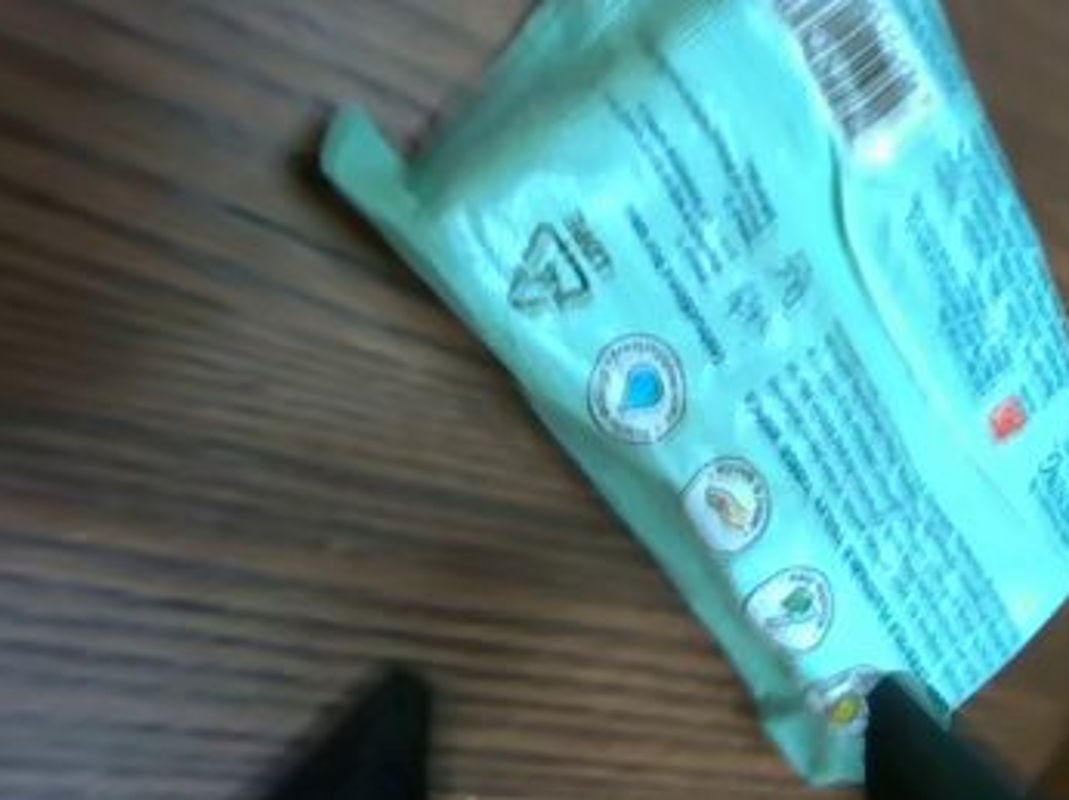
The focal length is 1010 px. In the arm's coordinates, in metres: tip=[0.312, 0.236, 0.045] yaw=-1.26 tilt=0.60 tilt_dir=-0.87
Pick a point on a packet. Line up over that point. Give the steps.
Packet: pixel (712, 217)
Where the gripper would land: (477, 547)
Offset right in the picture: about 0.020 m
Offset up in the picture: about 0.045 m
Picture right, in the arm's axes = (cos(yaw), sin(yaw)) = (cos(-1.26), sin(-1.26)) = (0.306, -0.952)
Picture up, in the arm's axes = (-sin(yaw), cos(yaw)) = (0.952, 0.306)
Move = offset right * picture right + offset up * picture up = 0.020 * (0.306, -0.952) + 0.045 * (0.952, 0.306) = (0.049, -0.005) m
Target = tip + move = (0.312, 0.236) + (0.049, -0.005) = (0.361, 0.231) m
Length of the move = sqrt(0.049^2 + (-0.005)^2) = 0.049 m
Lined up to begin with (within 0.02 m)? 0.049 >= 0.02, so no
